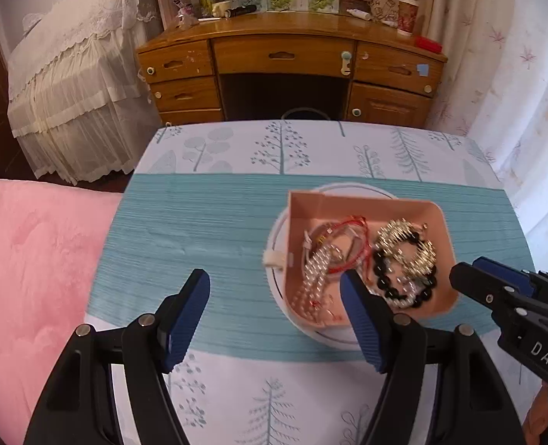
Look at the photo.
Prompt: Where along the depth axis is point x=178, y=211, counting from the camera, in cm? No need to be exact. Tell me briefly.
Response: From where the picture was taken, point x=178, y=211 is about 29 centimetres away.

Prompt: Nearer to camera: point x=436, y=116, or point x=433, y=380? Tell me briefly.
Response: Of point x=436, y=116 and point x=433, y=380, the camera is closer to point x=433, y=380.

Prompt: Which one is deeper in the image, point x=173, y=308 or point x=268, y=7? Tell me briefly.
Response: For point x=268, y=7 versus point x=173, y=308, the deeper object is point x=268, y=7.

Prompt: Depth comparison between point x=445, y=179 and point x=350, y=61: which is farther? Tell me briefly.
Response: Comparing how far point x=445, y=179 and point x=350, y=61 are from the camera, the farther is point x=350, y=61.

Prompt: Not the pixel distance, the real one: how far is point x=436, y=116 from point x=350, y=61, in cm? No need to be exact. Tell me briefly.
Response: From point x=436, y=116 to point x=350, y=61 it is 39 centimetres.

